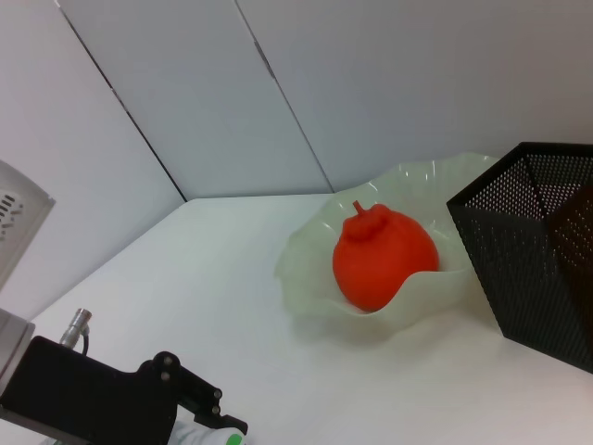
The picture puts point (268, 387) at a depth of 0.455 m.
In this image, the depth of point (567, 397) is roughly 0.320 m.
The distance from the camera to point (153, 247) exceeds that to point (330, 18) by 0.318 m.
